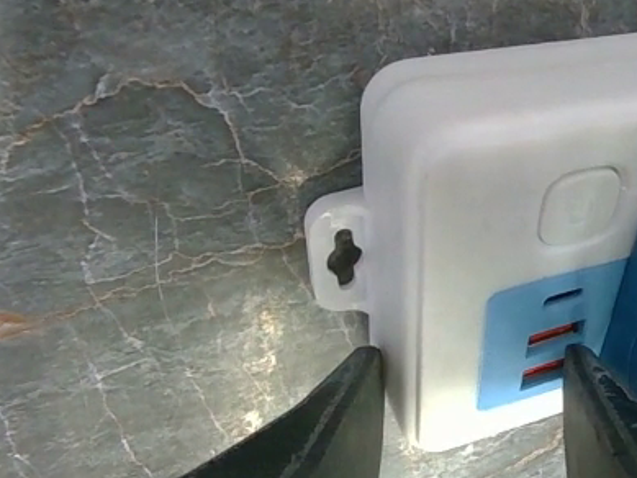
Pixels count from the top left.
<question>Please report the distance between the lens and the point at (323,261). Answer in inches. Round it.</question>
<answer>Approximately 6 in.</answer>
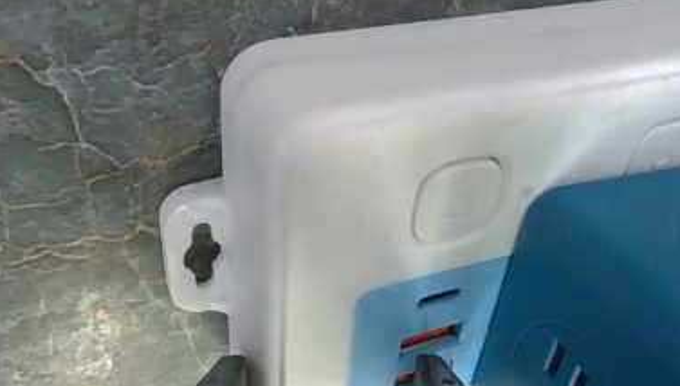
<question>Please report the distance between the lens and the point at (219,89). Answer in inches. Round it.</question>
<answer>Approximately 5 in.</answer>
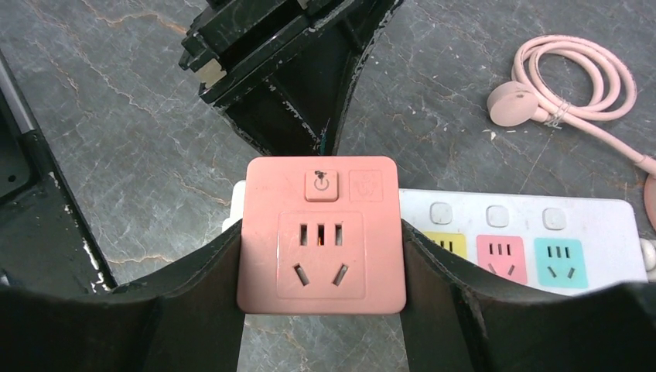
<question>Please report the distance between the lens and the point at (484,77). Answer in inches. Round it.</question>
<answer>Approximately 12 in.</answer>
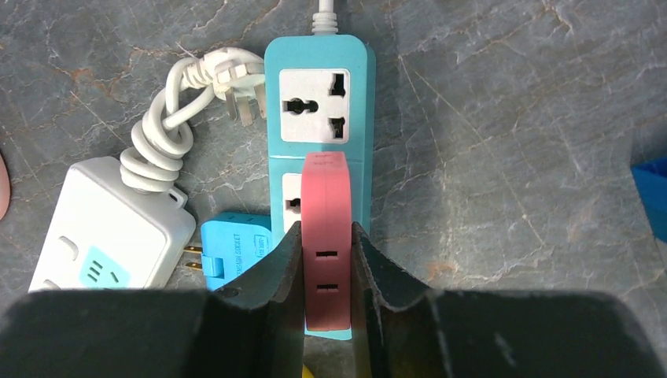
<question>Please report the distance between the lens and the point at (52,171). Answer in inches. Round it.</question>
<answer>Approximately 10 in.</answer>
